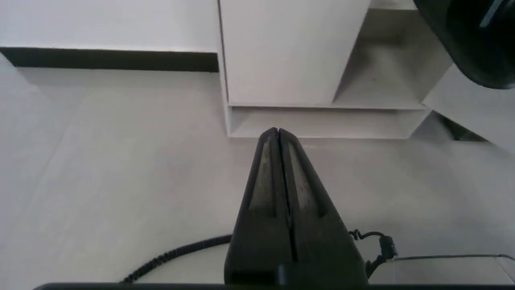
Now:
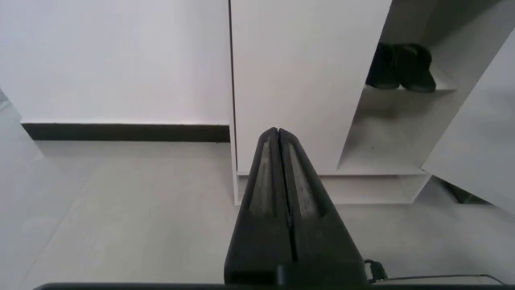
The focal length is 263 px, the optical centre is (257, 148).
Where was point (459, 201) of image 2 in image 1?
[455, 138]
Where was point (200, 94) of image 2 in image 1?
[188, 16]
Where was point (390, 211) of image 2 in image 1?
[384, 146]
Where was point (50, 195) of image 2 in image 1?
[39, 125]
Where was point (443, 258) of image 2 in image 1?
[430, 191]
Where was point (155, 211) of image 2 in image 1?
[146, 142]
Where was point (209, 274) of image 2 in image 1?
[200, 201]
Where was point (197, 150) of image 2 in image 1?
[188, 80]
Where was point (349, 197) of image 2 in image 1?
[344, 132]
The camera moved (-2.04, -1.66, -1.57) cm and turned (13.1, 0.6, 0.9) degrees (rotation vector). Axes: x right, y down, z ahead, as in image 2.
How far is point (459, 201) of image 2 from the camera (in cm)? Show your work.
Same point in image 1: (455, 138)
Lens distortion: small
With the camera's turn undone = (455, 138) rotated by (-13.1, -0.6, -0.9) degrees = (454, 195)
Disparity in y = 195 - 201 = -6 px, too small to triangulate
Depth ~ 56.4 cm
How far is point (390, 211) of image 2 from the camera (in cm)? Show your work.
Same point in image 1: (384, 146)
Lens distortion: small
With the camera's turn undone = (384, 146) rotated by (-13.1, -0.6, -0.9) degrees = (384, 205)
Disparity in x = 384 - 390 = -6 px, too small to triangulate
Depth ~ 53.7 cm
